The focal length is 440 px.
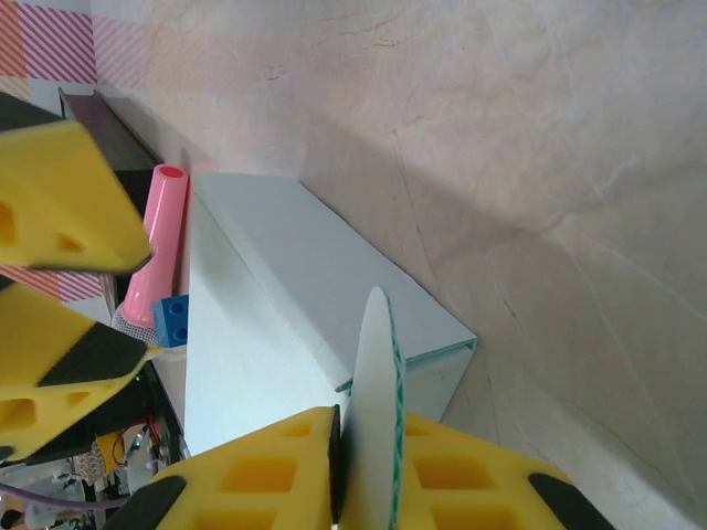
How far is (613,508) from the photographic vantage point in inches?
3.49

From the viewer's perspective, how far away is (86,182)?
10.0 centimetres

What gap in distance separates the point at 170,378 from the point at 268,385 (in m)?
0.37

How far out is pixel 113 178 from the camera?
0.355 feet

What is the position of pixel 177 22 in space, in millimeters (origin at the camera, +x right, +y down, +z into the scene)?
(-108, -153, 270)

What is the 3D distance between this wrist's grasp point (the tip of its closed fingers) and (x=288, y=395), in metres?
0.02

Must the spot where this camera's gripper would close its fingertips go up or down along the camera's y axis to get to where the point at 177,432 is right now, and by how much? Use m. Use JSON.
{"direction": "down", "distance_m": 0.136}

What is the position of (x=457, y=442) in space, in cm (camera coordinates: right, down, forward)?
(1.8, 2.9, 7.2)

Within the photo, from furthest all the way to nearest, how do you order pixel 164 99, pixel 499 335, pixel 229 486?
1. pixel 164 99
2. pixel 499 335
3. pixel 229 486

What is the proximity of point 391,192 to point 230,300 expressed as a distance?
0.06 m

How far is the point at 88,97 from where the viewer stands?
546 millimetres

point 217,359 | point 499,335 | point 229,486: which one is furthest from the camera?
point 217,359

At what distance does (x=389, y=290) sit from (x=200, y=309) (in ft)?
0.25

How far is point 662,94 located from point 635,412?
0.06m

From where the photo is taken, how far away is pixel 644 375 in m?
0.08

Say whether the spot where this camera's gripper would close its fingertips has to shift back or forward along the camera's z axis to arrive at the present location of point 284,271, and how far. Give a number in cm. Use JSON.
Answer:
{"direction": "forward", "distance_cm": 2.2}

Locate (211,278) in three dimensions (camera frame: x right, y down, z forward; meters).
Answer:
(-0.046, 0.004, 0.145)

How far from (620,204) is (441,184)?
1.75 inches

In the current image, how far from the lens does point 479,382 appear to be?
11.3 centimetres

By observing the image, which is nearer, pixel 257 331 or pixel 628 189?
pixel 628 189

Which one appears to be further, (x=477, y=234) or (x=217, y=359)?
(x=217, y=359)

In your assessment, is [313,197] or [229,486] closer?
[229,486]

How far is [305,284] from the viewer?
0.367 feet

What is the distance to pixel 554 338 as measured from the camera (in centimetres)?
9.4

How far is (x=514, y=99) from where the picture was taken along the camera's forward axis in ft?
0.31

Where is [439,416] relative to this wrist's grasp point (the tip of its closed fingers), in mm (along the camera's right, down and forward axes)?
(25, 8, 32)

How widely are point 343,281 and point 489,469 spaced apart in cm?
6.3
